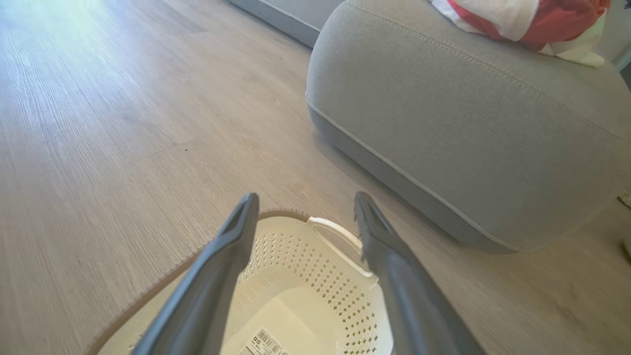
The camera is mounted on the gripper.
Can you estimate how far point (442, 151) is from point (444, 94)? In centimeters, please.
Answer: 9.4 centimeters
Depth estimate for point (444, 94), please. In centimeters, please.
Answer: 37.2 centimeters
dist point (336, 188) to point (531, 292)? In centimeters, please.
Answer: 47.0 centimeters
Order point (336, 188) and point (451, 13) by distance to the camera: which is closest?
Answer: point (451, 13)
